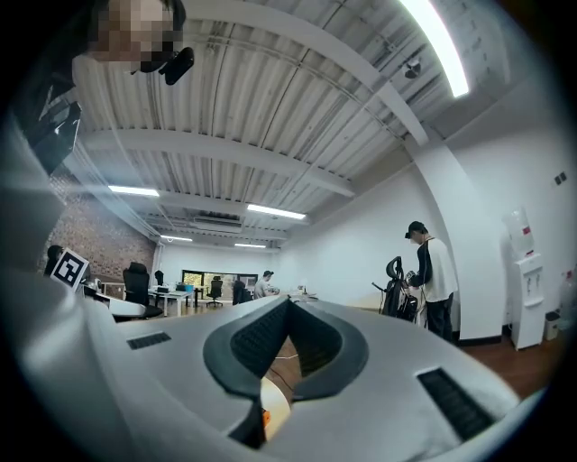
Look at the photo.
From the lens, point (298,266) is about 4317 millimetres away.
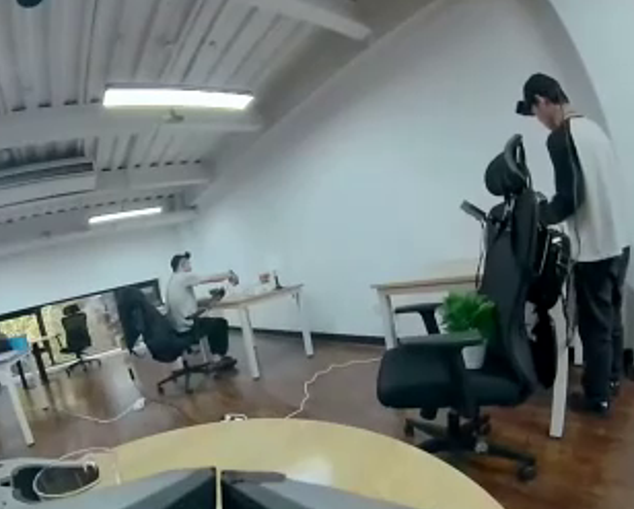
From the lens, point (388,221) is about 2792 millimetres away.
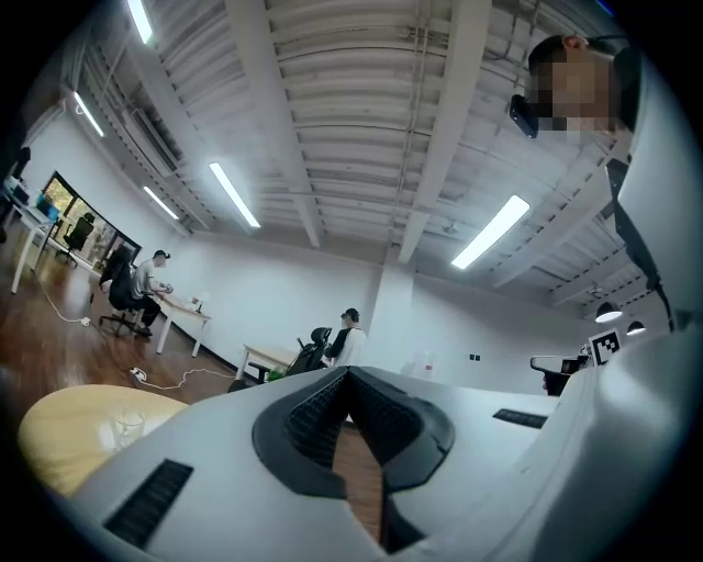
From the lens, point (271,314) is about 2662 millimetres away.
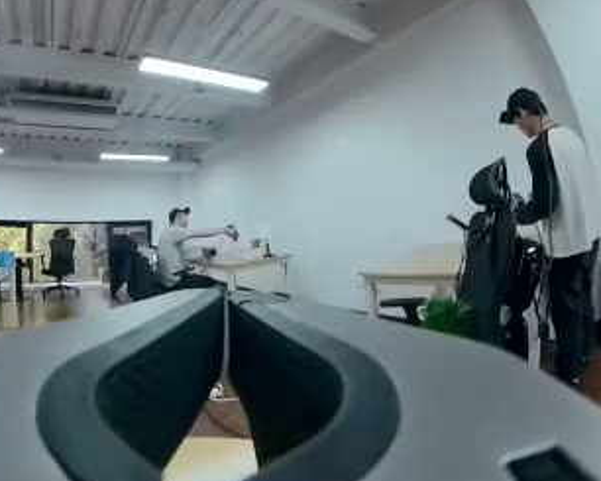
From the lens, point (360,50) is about 2431 millimetres away.
